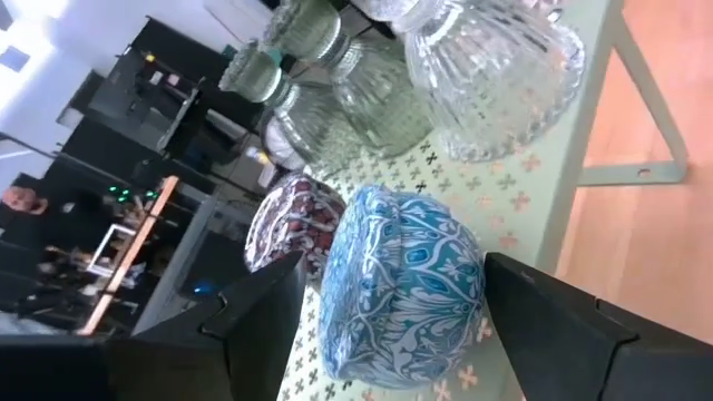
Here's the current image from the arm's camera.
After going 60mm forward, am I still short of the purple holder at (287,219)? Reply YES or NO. YES
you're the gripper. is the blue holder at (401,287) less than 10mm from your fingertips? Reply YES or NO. NO
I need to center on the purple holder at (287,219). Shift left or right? Left, that's it.
